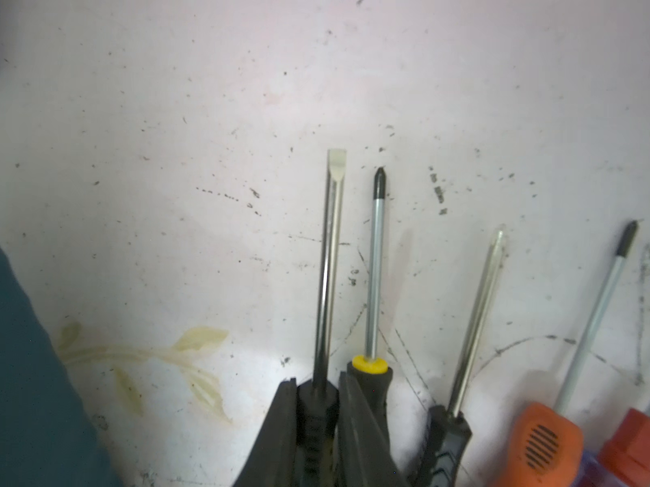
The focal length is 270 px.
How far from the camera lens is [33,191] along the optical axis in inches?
5.53

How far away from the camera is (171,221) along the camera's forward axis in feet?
0.431

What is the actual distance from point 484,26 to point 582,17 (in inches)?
1.42

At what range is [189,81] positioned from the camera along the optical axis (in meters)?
0.130

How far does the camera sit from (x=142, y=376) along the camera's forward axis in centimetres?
13.4

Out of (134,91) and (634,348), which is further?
(134,91)

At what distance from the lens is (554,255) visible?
113 mm

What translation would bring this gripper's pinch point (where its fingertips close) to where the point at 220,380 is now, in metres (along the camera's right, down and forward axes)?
(-0.046, 0.011, 0.033)

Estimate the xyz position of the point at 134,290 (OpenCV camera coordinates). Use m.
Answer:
(-0.097, 0.022, 0.134)

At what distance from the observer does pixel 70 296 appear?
13.8 cm

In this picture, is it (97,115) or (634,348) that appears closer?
(634,348)

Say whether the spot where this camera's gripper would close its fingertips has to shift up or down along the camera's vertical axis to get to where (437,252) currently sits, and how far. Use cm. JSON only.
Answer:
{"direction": "up", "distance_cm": 4.6}

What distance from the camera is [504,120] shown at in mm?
115

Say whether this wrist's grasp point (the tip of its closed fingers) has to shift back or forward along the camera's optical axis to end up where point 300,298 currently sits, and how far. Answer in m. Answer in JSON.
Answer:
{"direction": "forward", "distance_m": 0.029}

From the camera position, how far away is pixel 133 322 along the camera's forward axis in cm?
13.4

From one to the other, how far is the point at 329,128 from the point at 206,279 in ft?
0.288

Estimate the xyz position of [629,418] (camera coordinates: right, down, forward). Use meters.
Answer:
(0.111, 0.060, 0.105)

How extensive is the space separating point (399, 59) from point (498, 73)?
0.040 metres

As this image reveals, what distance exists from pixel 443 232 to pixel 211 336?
11.4 cm

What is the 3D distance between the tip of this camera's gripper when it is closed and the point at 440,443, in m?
0.053

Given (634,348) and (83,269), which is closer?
(634,348)

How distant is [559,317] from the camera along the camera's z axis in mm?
113

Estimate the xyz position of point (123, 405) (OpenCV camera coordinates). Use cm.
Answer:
(-10.3, 7.7, 13.5)

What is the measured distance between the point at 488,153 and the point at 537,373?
0.280 ft

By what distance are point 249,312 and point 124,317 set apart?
0.221 feet
